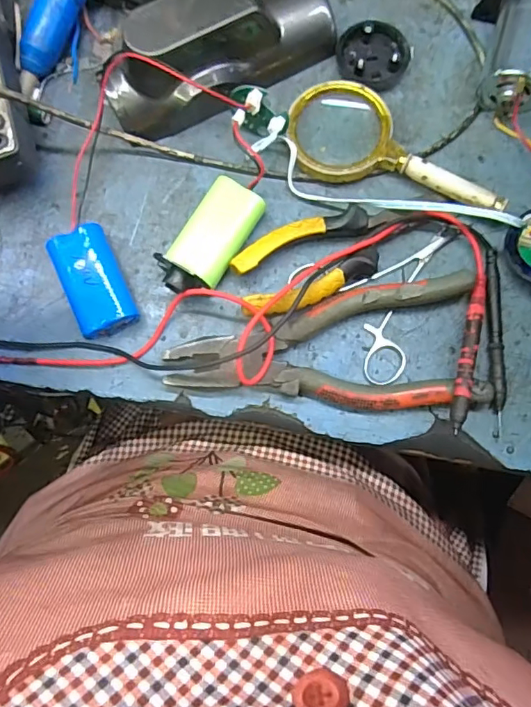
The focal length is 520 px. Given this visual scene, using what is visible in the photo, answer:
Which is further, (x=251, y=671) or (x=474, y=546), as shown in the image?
(x=474, y=546)

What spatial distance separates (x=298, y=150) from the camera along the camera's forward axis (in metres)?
0.339

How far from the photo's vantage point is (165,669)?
6.70 inches

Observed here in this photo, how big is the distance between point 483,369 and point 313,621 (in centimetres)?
20.6

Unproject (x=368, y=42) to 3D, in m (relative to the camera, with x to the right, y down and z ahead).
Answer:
(0.071, -0.215, 0.363)

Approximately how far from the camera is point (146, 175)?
352mm

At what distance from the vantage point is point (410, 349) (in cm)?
33.1

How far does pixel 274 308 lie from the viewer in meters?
0.315

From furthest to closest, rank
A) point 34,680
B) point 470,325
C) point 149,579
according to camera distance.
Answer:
1. point 470,325
2. point 149,579
3. point 34,680

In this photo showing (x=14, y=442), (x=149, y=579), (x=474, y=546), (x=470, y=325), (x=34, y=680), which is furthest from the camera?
(x=14, y=442)

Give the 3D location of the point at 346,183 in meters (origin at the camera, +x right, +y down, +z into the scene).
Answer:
(0.054, -0.113, 0.348)

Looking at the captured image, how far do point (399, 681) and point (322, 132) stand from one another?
0.314 m

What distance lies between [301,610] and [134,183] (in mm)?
282

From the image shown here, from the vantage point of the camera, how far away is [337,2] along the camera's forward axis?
0.371 m

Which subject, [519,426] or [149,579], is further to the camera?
[519,426]

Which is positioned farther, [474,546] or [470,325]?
[474,546]

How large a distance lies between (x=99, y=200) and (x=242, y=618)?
27.5cm

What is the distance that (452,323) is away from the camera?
334 mm

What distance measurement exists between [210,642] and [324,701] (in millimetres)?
43

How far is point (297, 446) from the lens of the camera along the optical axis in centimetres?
37.5

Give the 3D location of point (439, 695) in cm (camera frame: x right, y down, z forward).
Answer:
(5.2, 10.2, 15.6)

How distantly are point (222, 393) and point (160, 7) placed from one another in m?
0.235

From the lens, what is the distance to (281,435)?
0.383 meters
